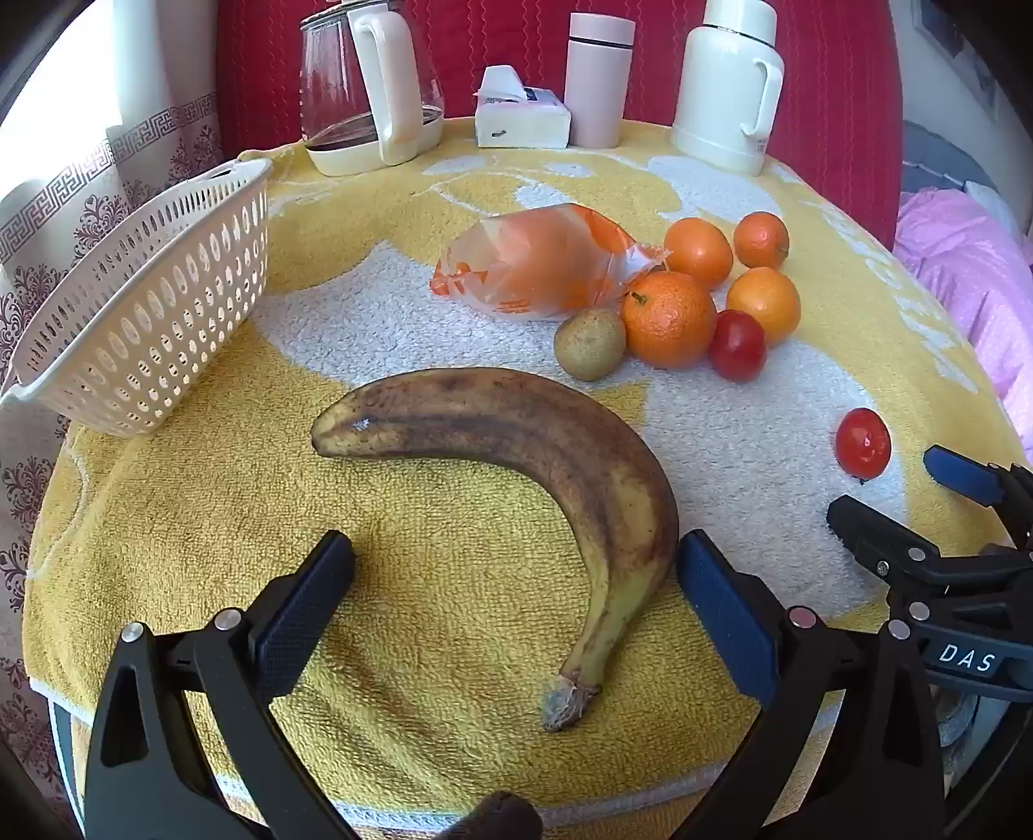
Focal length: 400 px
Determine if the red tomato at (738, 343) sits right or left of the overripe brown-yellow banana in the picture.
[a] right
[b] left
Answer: a
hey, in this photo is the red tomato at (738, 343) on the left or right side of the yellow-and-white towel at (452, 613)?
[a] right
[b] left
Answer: a
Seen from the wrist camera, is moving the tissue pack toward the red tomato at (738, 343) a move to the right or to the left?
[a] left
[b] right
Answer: b
